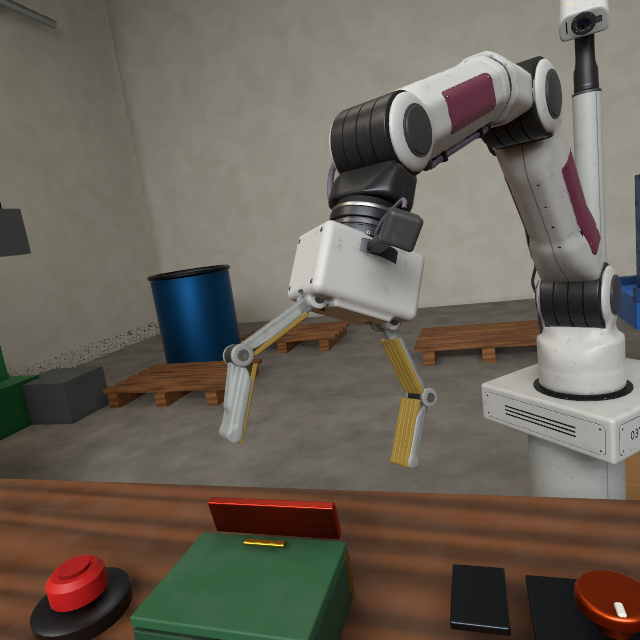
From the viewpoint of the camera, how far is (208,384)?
3879 millimetres

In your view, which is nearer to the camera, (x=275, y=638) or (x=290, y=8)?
(x=275, y=638)

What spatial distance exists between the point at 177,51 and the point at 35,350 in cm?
464.6

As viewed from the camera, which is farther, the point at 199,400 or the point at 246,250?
the point at 246,250

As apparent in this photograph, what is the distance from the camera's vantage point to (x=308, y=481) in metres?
2.46

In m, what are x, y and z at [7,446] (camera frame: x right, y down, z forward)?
(-2.328, 0.942, 3.580)

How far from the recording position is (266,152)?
690.9 centimetres

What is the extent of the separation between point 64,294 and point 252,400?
3523 millimetres

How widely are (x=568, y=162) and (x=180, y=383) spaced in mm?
3749

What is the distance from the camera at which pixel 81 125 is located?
6.45m

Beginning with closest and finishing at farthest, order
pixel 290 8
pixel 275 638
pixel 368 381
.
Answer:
pixel 275 638 → pixel 368 381 → pixel 290 8

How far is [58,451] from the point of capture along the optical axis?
334.0 centimetres

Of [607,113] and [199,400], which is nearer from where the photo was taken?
[199,400]

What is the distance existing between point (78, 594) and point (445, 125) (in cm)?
57.7

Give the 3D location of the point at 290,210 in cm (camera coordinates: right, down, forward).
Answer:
(-42.9, -159.2, 698.9)

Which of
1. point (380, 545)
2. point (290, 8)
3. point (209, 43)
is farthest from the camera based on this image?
point (209, 43)

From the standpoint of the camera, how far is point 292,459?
272.5 cm

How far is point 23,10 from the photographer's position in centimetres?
550.4

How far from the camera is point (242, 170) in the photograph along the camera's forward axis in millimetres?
7071

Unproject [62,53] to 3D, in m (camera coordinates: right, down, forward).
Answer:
(-3.341, -3.457, 6.234)

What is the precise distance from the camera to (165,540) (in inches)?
24.11

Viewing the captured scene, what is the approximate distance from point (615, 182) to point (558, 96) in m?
6.20

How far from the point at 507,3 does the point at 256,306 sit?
5.09m
